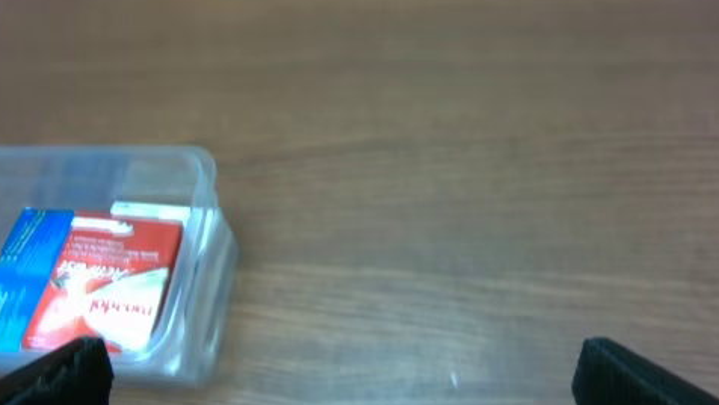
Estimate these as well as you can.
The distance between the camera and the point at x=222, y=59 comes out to 0.490 m.
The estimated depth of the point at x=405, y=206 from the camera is 0.381 m.
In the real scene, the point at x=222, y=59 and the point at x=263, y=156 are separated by 0.140 m, point to point.
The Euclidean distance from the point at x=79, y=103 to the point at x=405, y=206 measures 0.345 m.
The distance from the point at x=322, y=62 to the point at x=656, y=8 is 0.324 m.
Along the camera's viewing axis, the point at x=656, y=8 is 0.473 m out.
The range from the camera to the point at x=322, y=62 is 0.474 m.
